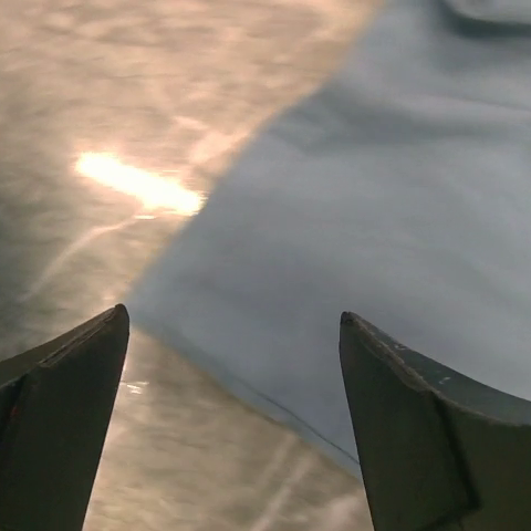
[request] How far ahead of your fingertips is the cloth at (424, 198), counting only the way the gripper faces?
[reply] Around 0.068 m to go.
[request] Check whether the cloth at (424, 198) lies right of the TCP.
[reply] Yes.
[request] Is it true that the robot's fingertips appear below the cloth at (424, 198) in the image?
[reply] Yes.
